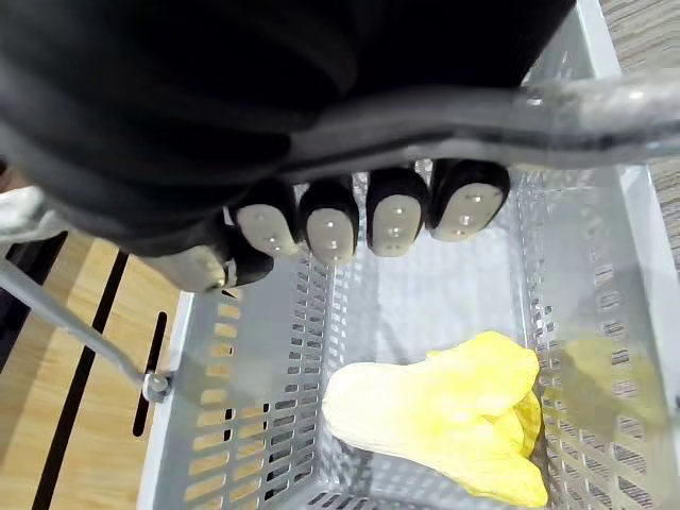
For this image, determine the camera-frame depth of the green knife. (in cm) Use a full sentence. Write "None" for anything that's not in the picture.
None
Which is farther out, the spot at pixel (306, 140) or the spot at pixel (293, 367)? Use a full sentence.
Of the spot at pixel (306, 140) and the spot at pixel (293, 367), the one farther from the camera is the spot at pixel (293, 367).
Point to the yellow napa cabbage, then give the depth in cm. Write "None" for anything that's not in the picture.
(447, 415), 23.3 cm
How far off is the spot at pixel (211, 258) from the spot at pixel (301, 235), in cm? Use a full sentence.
The distance of the spot at pixel (301, 235) from the spot at pixel (211, 258) is about 2.6 cm.
